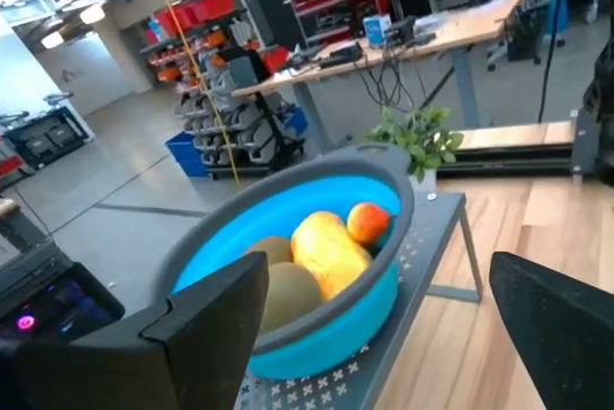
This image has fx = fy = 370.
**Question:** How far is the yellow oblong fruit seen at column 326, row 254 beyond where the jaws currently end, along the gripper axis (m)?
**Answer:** 0.145 m

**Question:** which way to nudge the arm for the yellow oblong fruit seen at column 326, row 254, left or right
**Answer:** Left

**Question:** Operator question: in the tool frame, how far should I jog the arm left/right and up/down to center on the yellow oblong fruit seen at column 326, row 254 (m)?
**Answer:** 0.027 m left, 0.069 m down

